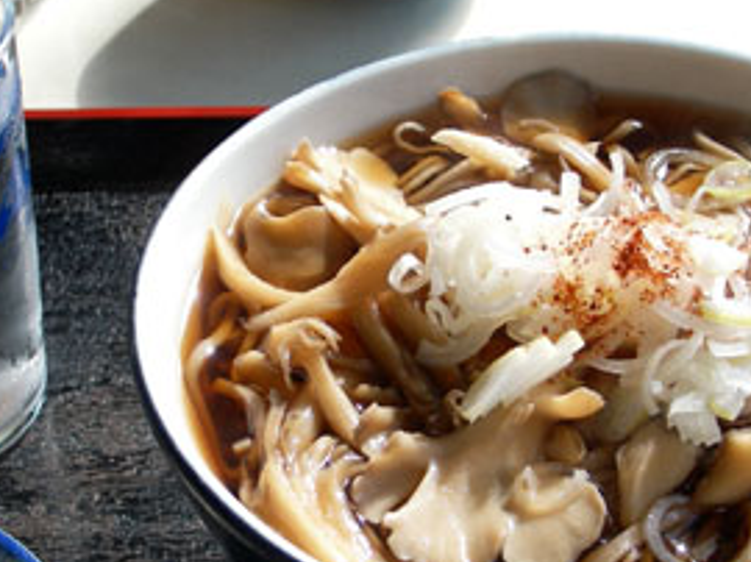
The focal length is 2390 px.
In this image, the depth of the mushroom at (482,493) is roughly 49.6 cm.
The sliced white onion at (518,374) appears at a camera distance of 49.6 cm.
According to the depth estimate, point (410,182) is 57.2 cm from the camera.
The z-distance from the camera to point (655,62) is 57.6 cm.
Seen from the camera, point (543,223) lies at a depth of 52.2 cm.
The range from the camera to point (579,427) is 50.5 cm.
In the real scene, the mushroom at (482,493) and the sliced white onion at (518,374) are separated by 2.6 cm, point to point.
